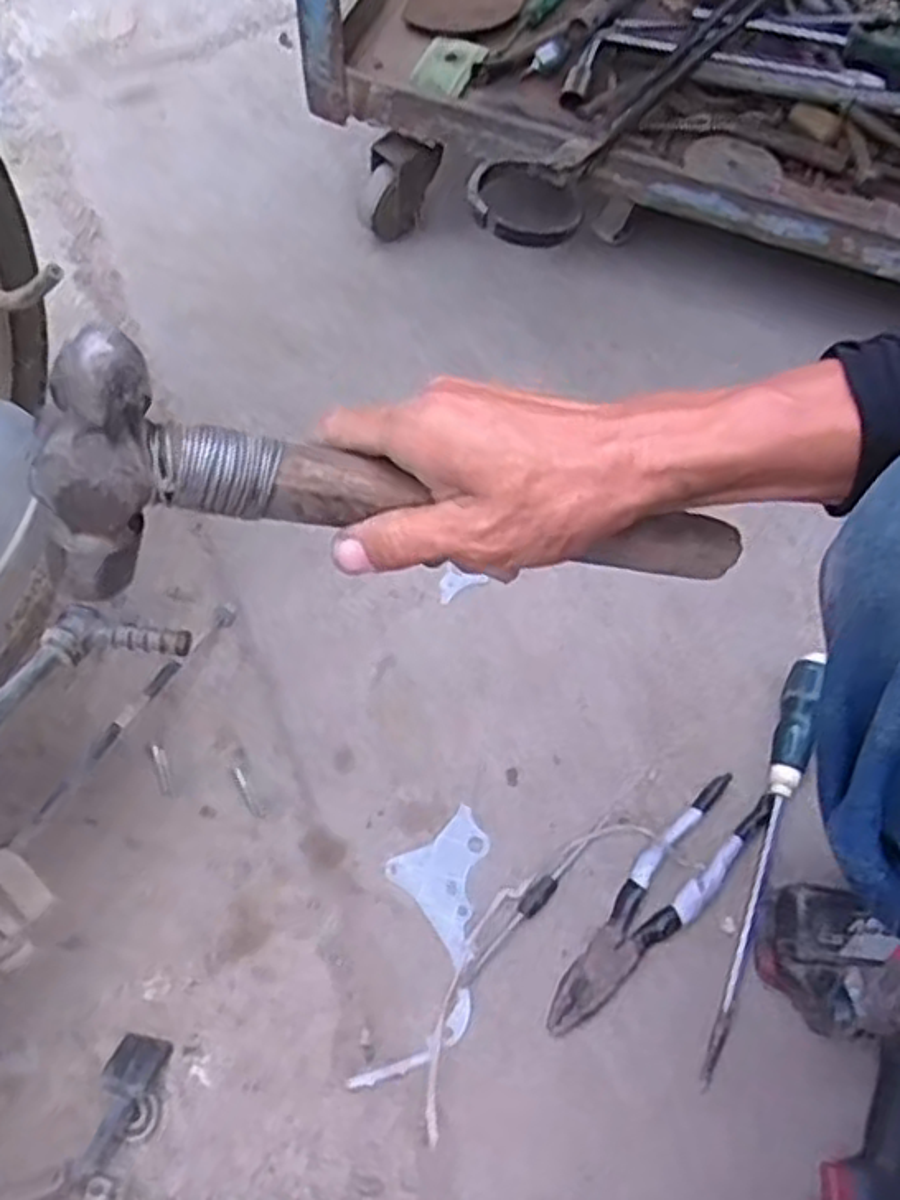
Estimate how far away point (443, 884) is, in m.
0.631
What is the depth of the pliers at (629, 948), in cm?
62.4
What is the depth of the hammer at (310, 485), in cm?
40.2
